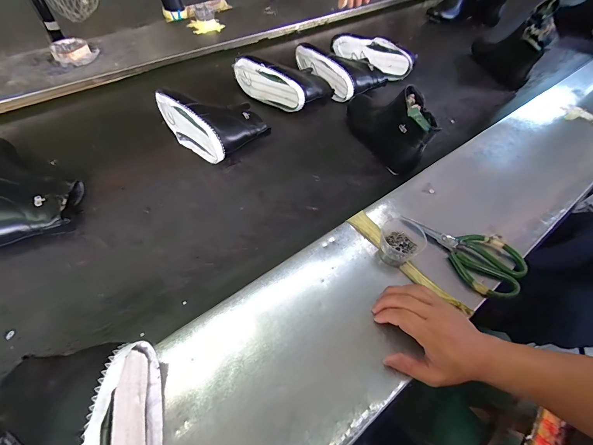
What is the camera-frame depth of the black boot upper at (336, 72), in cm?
82.4
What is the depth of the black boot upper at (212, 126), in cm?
65.5
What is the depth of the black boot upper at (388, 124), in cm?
64.9
